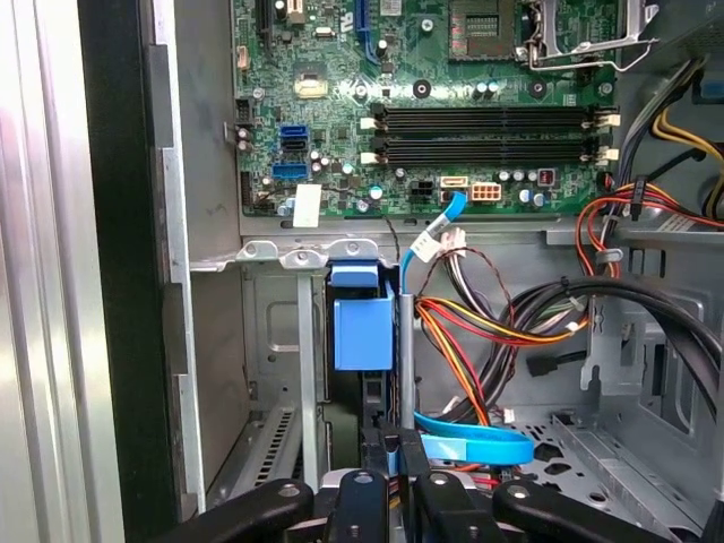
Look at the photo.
| closer to viewer point <68, 51> vs the blue bracket near <363, 317> | the blue bracket near <363, 317> |
| closer to viewer point <110, 272> vs point <275, 134> | point <110, 272> |
| closer to viewer point <696, 501> vs point <249, 129> | point <696, 501> |
